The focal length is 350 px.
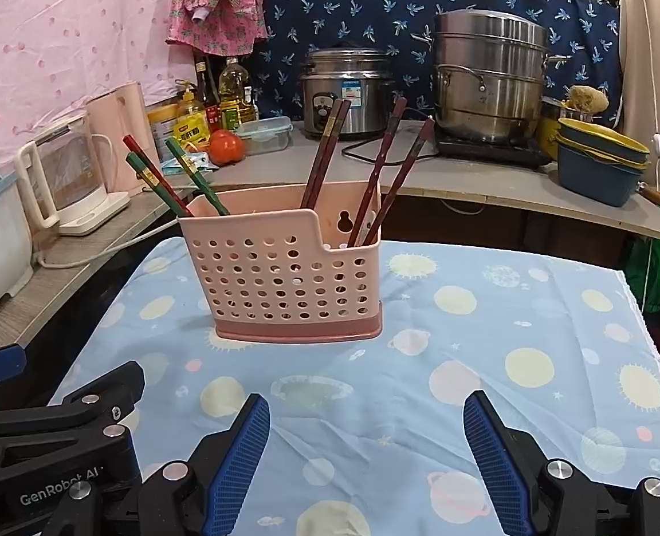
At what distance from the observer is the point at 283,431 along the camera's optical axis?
27.3 centimetres

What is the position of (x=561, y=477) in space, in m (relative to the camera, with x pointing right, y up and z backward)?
(0.054, -0.048, -0.059)

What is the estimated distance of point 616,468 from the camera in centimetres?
18.5

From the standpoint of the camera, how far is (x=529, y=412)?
252 mm

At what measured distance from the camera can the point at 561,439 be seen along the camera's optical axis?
0.730 ft

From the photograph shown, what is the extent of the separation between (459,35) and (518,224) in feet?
1.48

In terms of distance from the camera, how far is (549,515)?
52 mm

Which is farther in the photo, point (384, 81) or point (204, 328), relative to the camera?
point (384, 81)

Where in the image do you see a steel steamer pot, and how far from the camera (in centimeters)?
[491,74], 62.4 centimeters

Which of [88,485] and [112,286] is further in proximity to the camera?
[112,286]

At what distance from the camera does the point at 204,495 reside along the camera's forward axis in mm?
66

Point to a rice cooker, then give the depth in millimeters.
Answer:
[348, 92], 836 millimeters

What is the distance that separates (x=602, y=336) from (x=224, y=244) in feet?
1.36

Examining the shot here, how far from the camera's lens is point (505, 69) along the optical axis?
611mm

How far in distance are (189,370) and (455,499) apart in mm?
281

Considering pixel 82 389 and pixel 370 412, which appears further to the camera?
pixel 370 412

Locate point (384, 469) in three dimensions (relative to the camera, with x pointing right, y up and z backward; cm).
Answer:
(3.9, -15.1, -23.4)

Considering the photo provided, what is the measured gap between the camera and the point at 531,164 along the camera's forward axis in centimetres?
71.5

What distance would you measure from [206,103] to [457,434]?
3.702 ft
